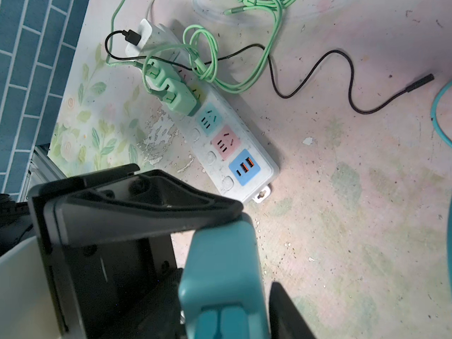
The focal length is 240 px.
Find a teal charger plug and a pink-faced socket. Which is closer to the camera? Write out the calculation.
Teal charger plug: pixel (220, 259), depth ≈ 8.0 cm
Pink-faced socket: pixel (224, 144), depth ≈ 32.5 cm
Compare the depths: 8.0 < 32.5
Closer: teal charger plug
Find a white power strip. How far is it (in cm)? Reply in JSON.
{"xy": [269, 174], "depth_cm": 29.4}
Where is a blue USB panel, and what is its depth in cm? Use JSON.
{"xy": [244, 165], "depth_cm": 31.3}
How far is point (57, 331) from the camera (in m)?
0.121
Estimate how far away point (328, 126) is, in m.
0.291
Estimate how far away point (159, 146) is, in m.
0.425
